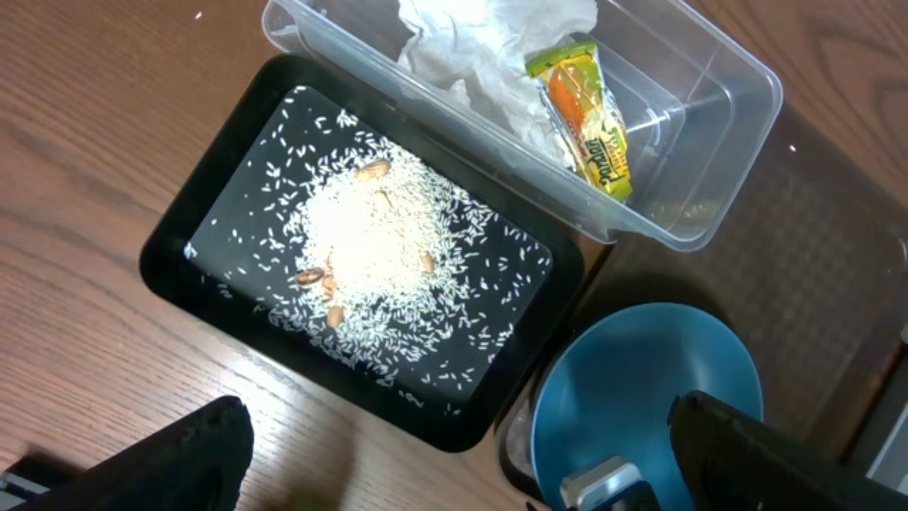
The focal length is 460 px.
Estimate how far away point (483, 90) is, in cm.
32.5
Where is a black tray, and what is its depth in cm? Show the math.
Pixel: (449, 430)
Edges: (205, 156), (538, 356)
Apparent size = sqrt((538 - 205)^2 + (356 - 156)^2) = 388 px
True size ≈ 29.5 cm
Depth = focal length * true size / apparent size = 460 * 29.5 / 388 = 35.0 cm
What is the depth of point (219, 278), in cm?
34.0
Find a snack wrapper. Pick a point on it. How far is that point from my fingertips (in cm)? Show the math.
Where the fingertips would meet: at (452, 419), depth ≈ 9.5 cm
Snack wrapper: at (578, 98), depth ≈ 33.9 cm
Ahead = object depth - fingertip depth = 33.9 - 9.5 = 24.4 cm
Right of the fingertips ≈ 9.0 cm
Down from the fingertips ≈ -15.0 cm
Straight-line distance = sqrt(ahead^2 + right^2 + down^2) = sqrt(24.4^2 + 9.0^2 + (-15.0)^2) = 30.0 cm
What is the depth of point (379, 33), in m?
0.35
